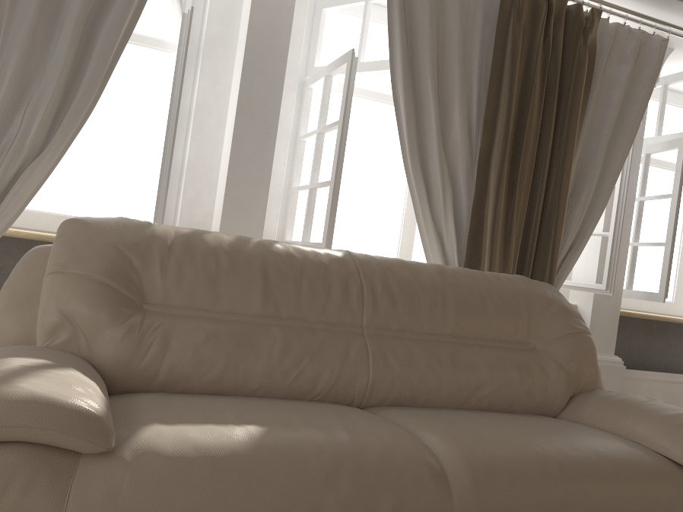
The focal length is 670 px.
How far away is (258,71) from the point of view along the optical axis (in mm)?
3038

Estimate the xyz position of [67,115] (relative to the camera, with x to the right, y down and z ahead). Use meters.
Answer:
(-0.99, -0.51, 2.43)

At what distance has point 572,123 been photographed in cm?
310

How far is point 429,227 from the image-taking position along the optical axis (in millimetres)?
2978

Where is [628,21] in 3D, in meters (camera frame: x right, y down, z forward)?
(1.49, -1.22, 3.51)

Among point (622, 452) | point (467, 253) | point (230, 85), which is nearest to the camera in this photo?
point (622, 452)

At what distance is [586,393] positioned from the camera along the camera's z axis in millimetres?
2240

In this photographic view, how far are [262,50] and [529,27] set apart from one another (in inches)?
47.6

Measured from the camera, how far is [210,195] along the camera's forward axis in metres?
3.35

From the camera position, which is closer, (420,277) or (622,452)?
(622,452)

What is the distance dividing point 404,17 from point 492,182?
81 centimetres

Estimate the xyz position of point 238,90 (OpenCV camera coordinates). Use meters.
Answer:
(-0.46, -0.74, 3.02)

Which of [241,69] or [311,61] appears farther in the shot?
[311,61]

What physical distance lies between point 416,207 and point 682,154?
172 centimetres

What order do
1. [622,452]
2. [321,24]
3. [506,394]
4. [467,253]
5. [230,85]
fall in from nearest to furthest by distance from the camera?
[622,452]
[506,394]
[467,253]
[230,85]
[321,24]

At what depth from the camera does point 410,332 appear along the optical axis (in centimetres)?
209

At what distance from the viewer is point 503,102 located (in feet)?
9.74

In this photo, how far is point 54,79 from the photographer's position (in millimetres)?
2395

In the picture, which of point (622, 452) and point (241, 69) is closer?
point (622, 452)

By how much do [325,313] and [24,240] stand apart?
1764 mm

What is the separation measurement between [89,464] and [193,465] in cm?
19

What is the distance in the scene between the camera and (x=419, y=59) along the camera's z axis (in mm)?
2947

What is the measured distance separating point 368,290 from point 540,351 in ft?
2.12
